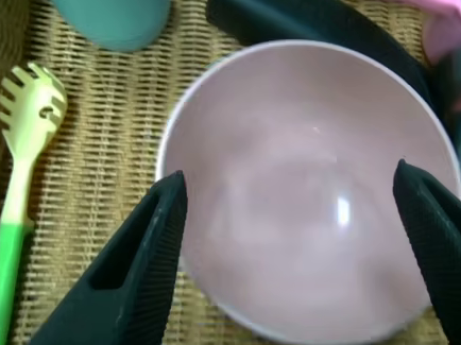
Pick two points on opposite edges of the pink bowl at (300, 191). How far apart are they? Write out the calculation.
Physical size ≈ 14.6 cm
Edge pixels: (262, 335), (347, 49)
Size in the image = √((347 − 262)² + (335 − 49)²) = 298 px
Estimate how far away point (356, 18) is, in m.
0.236
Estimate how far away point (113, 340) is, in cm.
6.3
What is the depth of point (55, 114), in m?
0.216
